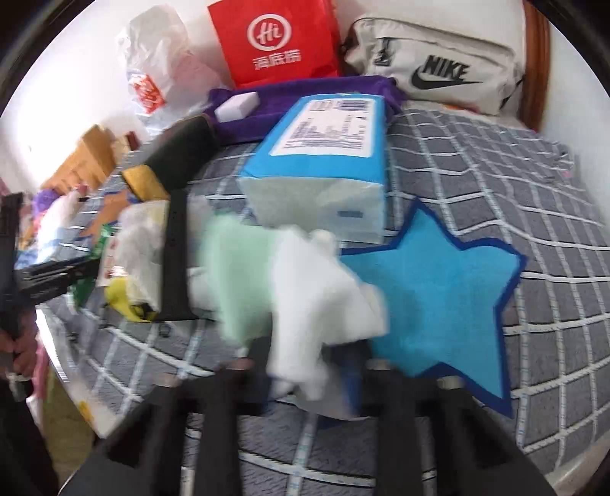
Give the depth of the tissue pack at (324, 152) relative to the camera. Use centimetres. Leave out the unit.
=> 13.0
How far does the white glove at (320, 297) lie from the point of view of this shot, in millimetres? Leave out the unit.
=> 89
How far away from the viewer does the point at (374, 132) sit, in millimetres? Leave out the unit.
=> 139
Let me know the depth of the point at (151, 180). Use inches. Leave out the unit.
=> 8.2
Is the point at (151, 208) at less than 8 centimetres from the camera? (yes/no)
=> no
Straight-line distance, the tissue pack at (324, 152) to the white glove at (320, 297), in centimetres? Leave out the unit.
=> 8.9
